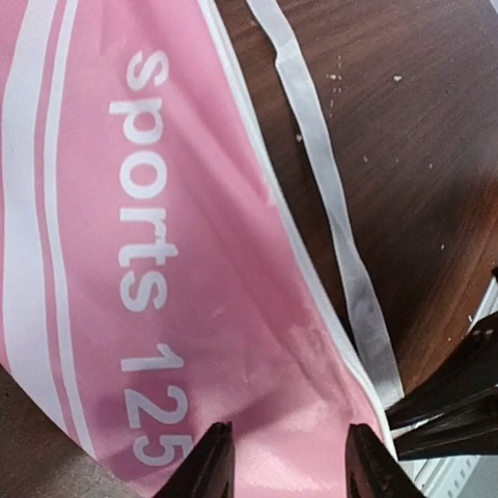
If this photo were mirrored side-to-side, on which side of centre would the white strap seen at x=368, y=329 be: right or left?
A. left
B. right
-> A
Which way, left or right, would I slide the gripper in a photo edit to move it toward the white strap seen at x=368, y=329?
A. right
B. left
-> A
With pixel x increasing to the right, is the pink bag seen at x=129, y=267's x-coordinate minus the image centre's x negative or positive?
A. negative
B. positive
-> A
